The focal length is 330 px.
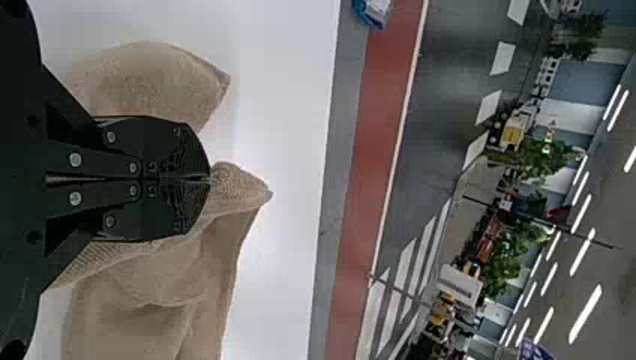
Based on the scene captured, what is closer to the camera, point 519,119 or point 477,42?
point 477,42

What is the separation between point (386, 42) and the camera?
233.3cm

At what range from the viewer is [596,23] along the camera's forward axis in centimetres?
1063.2

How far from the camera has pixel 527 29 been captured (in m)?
7.317

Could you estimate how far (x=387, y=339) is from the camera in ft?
17.870

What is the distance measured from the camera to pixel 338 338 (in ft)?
11.615

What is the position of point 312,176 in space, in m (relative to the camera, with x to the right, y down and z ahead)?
(-0.010, -0.004, 0.584)

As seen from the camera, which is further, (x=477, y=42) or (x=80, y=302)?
(x=477, y=42)

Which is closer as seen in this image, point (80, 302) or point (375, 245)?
point (80, 302)

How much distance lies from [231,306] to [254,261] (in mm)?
78

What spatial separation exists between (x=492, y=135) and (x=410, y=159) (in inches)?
216.28

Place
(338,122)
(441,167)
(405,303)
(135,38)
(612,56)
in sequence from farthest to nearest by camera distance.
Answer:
1. (612,56)
2. (405,303)
3. (441,167)
4. (338,122)
5. (135,38)

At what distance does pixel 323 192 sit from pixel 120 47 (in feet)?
6.676

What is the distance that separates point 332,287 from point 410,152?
65.11 inches

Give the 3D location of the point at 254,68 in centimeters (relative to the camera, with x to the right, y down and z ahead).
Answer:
(-7.9, -13.7, 40.2)

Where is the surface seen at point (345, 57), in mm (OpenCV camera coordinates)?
(169, -742, 1988)

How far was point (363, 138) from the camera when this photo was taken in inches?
99.29

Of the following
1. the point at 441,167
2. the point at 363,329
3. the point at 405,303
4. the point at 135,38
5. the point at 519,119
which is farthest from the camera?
the point at 519,119

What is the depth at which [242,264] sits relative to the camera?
0.504 metres

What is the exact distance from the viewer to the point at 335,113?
6.819 feet

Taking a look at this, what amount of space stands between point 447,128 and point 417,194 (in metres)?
1.044

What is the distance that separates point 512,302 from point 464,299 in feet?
14.444

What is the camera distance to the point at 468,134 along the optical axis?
5842mm
